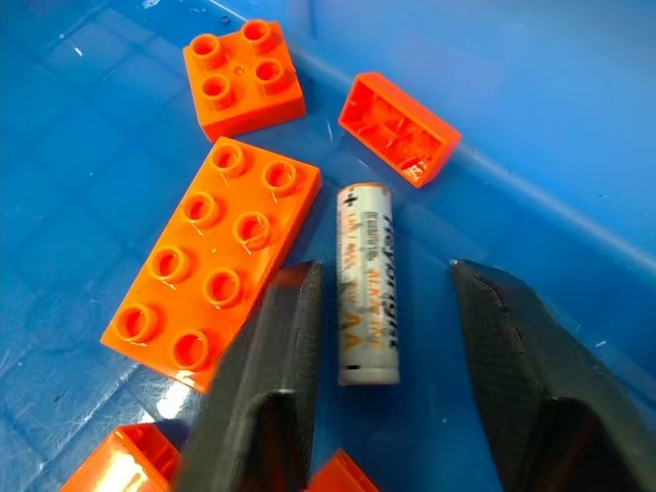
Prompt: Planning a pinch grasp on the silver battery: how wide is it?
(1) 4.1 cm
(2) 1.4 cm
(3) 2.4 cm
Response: (2) 1.4 cm

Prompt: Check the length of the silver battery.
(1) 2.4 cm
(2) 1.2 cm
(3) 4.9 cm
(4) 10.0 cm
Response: (3) 4.9 cm

